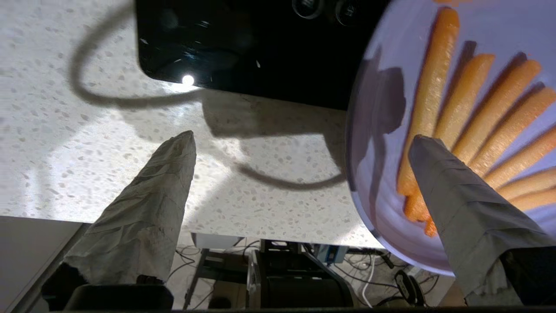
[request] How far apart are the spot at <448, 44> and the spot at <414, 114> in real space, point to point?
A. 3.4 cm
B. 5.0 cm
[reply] A.
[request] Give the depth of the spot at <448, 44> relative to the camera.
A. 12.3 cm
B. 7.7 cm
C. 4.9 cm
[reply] A.
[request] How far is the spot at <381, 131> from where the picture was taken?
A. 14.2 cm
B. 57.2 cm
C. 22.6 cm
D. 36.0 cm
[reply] A.
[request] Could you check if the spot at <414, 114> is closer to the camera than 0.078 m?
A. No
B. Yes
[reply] A.
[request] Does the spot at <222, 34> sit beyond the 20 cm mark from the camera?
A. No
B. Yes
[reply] A.
